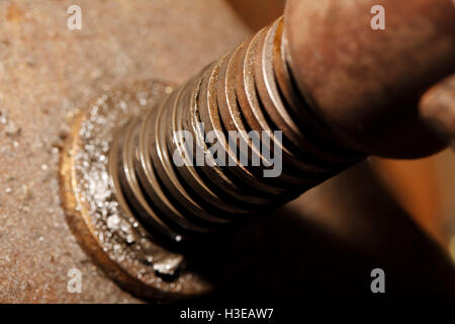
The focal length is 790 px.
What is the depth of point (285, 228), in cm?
33.4
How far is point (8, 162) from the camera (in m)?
0.288
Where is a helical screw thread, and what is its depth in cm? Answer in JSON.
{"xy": [218, 124], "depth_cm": 25.8}
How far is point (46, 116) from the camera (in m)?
0.303
